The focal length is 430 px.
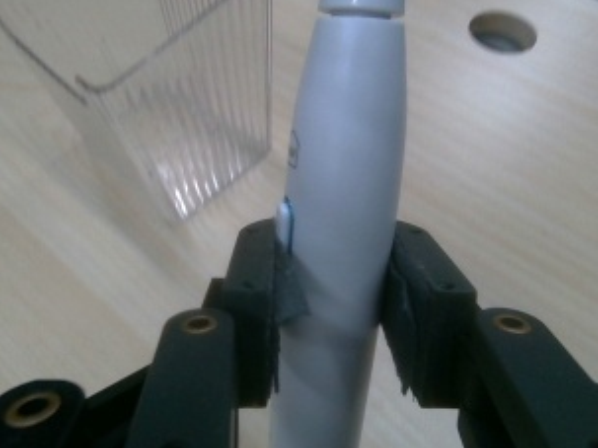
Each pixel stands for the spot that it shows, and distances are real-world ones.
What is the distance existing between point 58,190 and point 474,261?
0.800 feet

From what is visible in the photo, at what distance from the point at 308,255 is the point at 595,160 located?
261 millimetres

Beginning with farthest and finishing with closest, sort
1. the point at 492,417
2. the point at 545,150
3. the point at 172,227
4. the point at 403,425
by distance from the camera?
the point at 545,150 → the point at 172,227 → the point at 403,425 → the point at 492,417

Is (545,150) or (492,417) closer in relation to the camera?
(492,417)

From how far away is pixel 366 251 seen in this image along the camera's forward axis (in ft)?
0.28

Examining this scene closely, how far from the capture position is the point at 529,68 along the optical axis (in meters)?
0.31

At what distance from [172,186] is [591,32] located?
330 mm

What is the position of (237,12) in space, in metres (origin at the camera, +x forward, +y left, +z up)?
(0.169, 0.024, 0.084)

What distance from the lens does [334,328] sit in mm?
90

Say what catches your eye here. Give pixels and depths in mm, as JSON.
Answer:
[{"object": "grey-white handle", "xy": [344, 216], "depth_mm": 83}]

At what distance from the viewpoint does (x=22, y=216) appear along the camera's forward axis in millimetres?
244

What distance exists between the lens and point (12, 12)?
0.649 feet

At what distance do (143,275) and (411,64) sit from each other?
230 mm

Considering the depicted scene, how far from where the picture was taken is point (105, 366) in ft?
0.68

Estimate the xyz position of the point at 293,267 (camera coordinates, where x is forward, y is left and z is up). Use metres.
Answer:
(0.090, 0.001, -0.009)

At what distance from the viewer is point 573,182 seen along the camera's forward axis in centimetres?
26.1

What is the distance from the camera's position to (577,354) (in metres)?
0.21

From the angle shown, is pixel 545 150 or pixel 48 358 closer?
pixel 48 358
